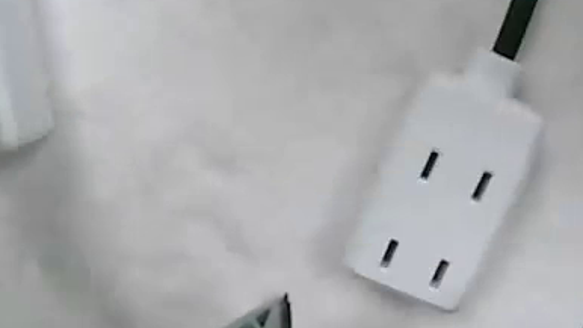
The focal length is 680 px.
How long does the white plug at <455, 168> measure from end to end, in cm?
5.9 centimeters.
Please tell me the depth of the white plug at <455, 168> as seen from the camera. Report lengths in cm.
15.3 centimeters.
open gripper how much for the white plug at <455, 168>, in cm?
3.0 centimeters.
